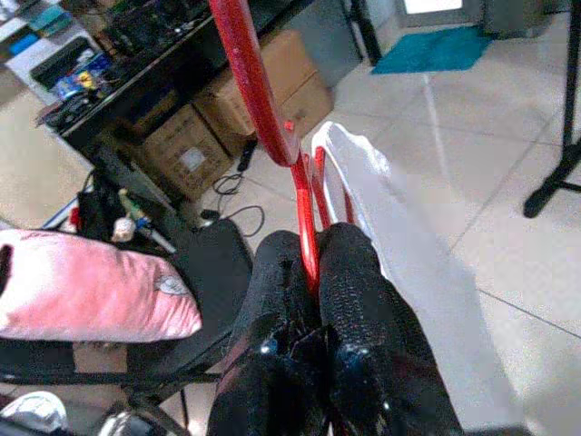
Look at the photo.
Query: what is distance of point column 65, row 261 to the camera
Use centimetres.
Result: 72 centimetres from the camera.
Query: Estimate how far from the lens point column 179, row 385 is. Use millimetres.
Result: The camera is 804 millimetres from point column 179, row 385.
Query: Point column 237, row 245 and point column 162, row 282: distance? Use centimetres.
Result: About 20 centimetres, straight-line.
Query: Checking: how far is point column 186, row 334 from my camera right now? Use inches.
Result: Approximately 32 inches.
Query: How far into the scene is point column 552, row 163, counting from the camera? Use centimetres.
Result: It's roughly 108 centimetres from the lens.
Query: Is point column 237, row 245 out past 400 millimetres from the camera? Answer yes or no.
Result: Yes
